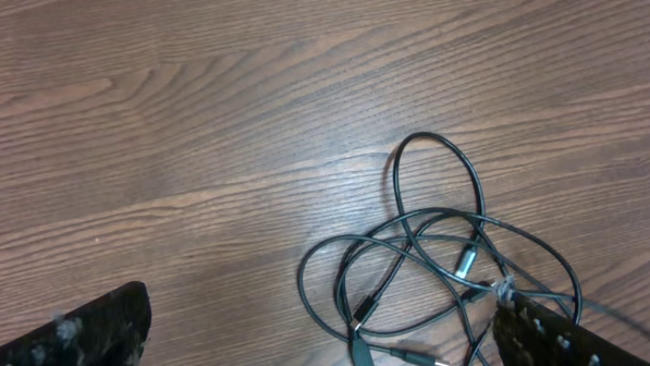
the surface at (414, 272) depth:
13 inches
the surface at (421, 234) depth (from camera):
13 inches
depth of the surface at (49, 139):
13 inches
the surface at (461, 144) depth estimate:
13 inches
